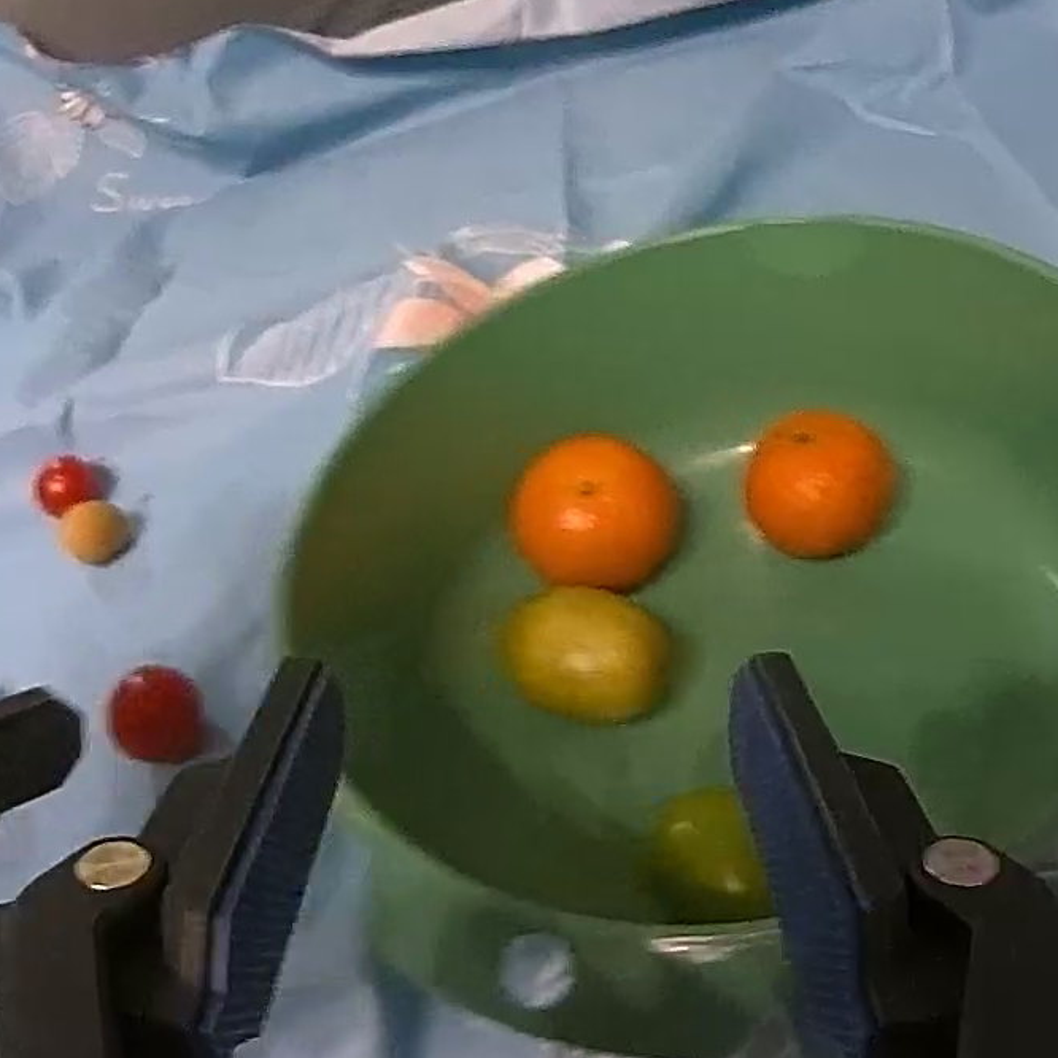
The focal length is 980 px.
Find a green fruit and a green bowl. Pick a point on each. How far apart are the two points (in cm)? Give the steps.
Green fruit: pixel (590, 656), depth ~ 23.4 cm
Green bowl: pixel (1022, 621), depth ~ 22.3 cm
Gap in the image plane ~ 11.0 cm
Depth gap = 23.4 - 22.3 = 1.1 cm
Total distance = sqrt(gap in the image plane**2 + depth gap**2) = sqrt(11.0**2 + 1.1**2) = 11.1 cm
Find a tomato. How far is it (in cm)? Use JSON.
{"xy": [156, 714], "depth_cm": 26.7}
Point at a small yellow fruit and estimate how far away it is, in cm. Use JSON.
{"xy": [94, 528], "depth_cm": 35.7}
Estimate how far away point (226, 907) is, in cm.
7.1
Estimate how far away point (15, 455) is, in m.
0.412
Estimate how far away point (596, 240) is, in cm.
41.9
